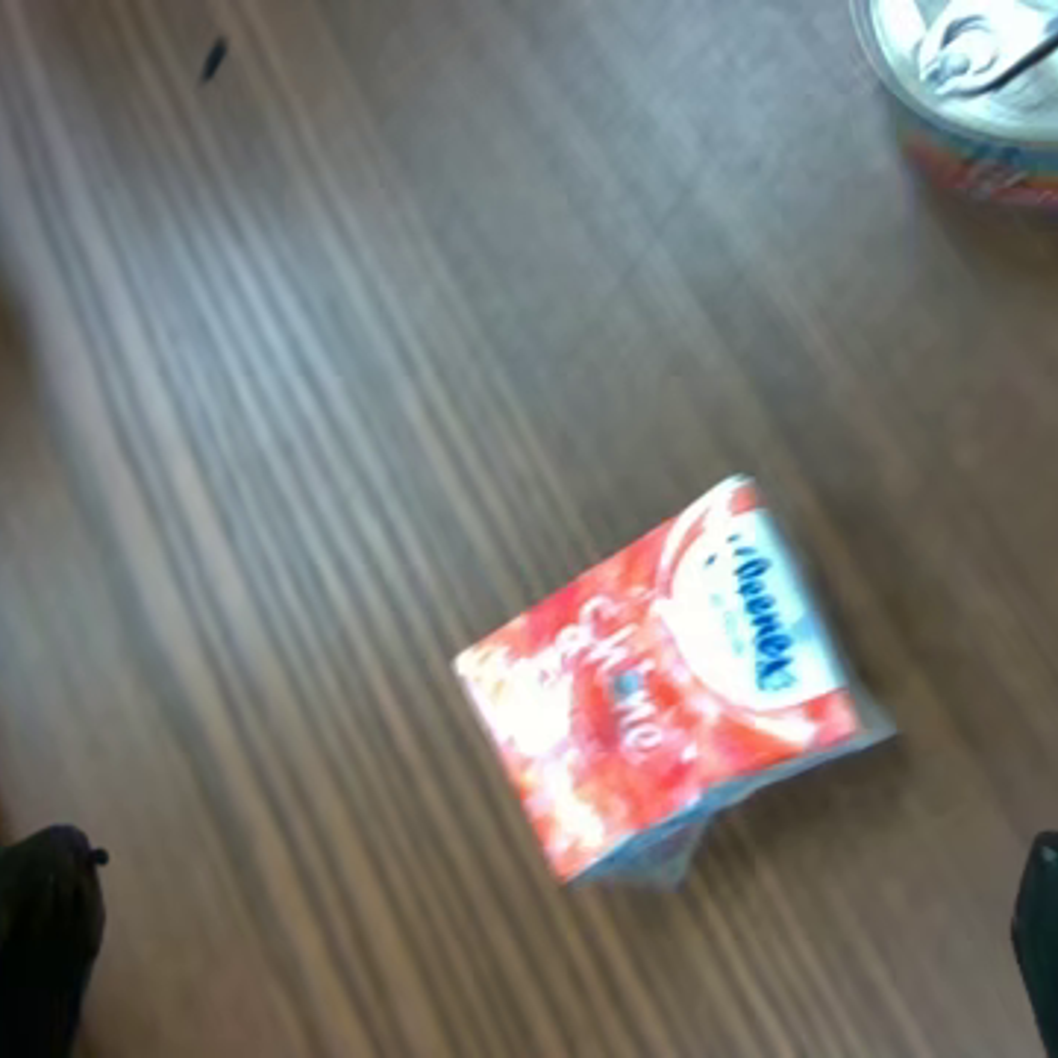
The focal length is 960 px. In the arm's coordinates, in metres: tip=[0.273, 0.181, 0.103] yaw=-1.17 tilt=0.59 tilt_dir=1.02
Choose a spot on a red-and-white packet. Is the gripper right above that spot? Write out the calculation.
Red-and-white packet: at (662, 692)
Where the gripper would land: (732, 736)
Gap right in the image ≈ -0.013 m
Gap up in the image ≈ 0.007 m
Image right, in the arm's axes = (cos(yaw), sin(yaw)) = (cos(-1.17), sin(-1.17)) = (0.390, -0.921)
Image up, in the arm's axes = (-sin(yaw), cos(yaw)) = (0.921, 0.390)
Move = gap right * image right + gap up * image up = -0.013 * (0.390, -0.921) + 0.007 * (0.921, 0.390) = (0.001, 0.015) m
Goal = tip + move = (0.273, 0.181) + (0.001, 0.015) = (0.274, 0.196) m
Distance to move = sqrt(0.001^2 + 0.015^2) = 0.015 m
Lined up (within 0.02 m)? 0.015 < 0.02, so yes
